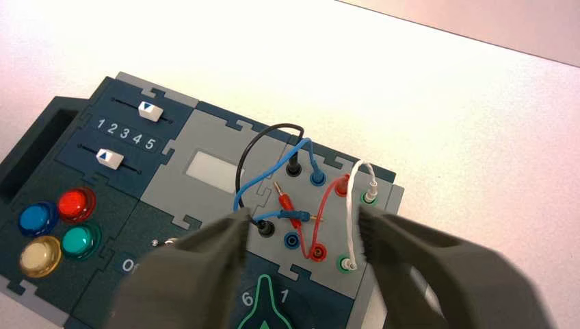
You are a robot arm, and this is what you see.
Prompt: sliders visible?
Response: yes

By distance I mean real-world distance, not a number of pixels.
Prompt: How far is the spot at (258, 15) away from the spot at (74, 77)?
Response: about 0.282 m

